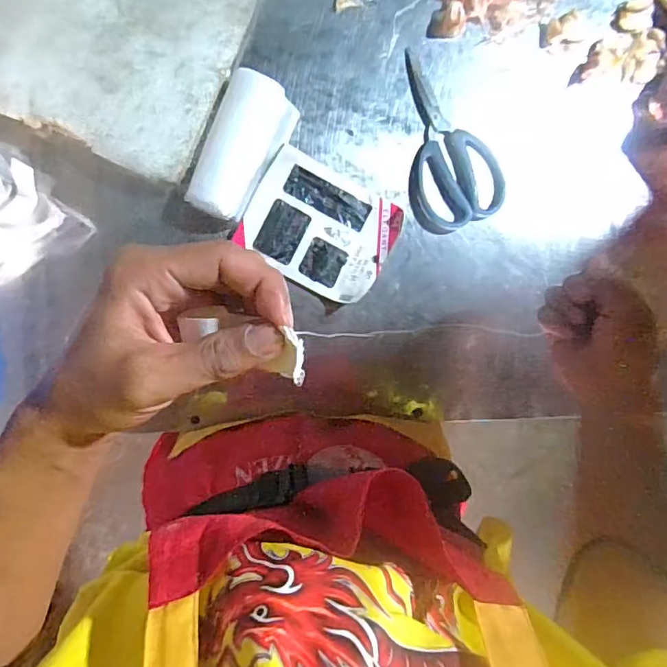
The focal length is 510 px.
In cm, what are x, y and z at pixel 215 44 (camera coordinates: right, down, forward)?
(-11.5, -28.3, 49.5)

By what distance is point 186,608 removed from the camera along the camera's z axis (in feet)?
0.833

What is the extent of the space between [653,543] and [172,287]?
15.64 inches

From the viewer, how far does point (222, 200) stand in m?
0.508

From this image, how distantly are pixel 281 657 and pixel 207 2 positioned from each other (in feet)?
1.804

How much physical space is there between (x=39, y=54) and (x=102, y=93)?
0.062 m

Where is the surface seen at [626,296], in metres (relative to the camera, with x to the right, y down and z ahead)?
(0.234, -0.030, 0.404)

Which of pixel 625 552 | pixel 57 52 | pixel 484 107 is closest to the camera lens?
pixel 625 552

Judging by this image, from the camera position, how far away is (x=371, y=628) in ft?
0.742

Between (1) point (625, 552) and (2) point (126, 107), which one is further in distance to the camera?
(2) point (126, 107)

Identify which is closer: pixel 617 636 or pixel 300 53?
pixel 617 636

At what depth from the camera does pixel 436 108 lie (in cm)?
54.4

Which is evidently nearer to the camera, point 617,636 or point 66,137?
point 617,636

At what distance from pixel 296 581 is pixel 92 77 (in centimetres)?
49.4

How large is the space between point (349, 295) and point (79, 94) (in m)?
0.330

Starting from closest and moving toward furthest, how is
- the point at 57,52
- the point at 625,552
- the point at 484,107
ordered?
the point at 625,552 → the point at 57,52 → the point at 484,107

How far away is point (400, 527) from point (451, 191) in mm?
386

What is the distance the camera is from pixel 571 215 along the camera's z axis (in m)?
0.577

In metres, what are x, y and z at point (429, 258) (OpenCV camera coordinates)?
(0.105, -0.082, 0.554)

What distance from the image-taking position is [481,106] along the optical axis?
21.84 inches

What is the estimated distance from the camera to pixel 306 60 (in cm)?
52.1

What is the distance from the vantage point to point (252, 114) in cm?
50.6

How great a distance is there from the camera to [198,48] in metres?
0.495
